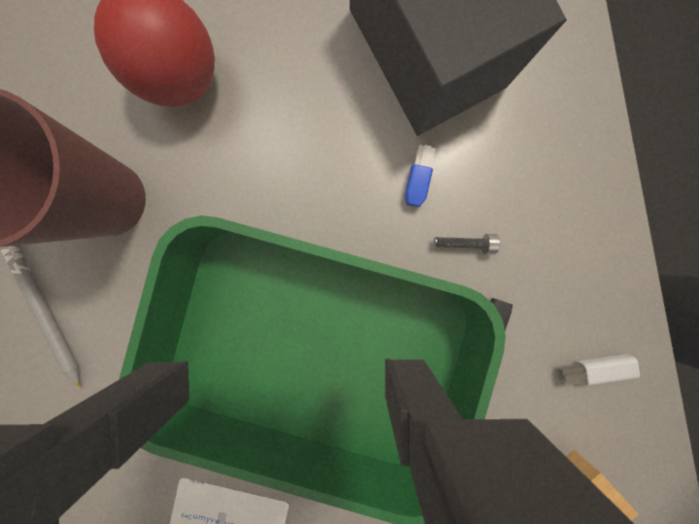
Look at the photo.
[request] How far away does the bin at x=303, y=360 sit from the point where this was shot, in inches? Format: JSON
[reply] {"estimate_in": 9.5}
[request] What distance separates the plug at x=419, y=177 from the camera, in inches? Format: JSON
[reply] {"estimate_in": 9.0}
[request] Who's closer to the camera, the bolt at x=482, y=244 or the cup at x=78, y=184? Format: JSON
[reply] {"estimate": "cup"}
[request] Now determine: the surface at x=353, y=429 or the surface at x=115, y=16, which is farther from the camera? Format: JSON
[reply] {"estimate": "surface at x=353, y=429"}
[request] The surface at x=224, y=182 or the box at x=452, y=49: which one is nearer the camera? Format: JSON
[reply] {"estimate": "box at x=452, y=49"}
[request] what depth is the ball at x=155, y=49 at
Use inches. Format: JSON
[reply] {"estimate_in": 7.2}
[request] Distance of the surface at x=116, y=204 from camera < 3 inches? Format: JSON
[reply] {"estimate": false}
